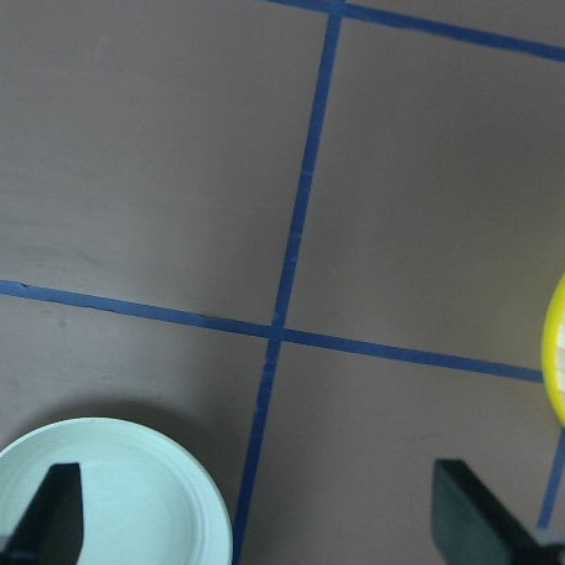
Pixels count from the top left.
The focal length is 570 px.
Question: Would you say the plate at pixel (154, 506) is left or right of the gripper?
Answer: Left

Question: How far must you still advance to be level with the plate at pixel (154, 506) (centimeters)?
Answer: 27.0 centimeters

